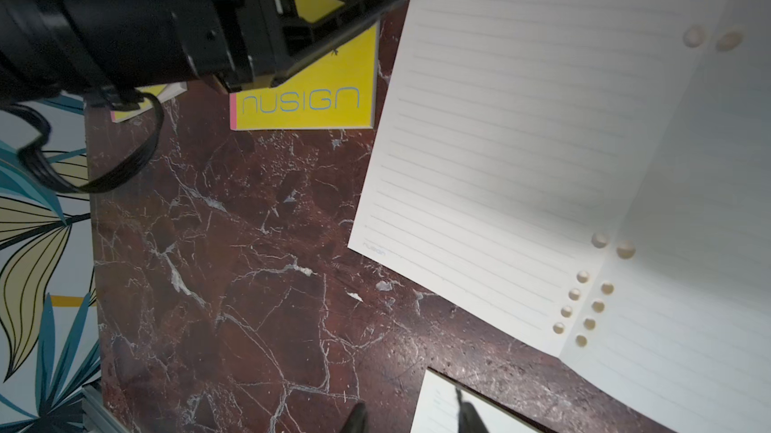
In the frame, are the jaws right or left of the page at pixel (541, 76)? Left
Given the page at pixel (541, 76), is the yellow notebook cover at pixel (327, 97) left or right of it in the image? Left
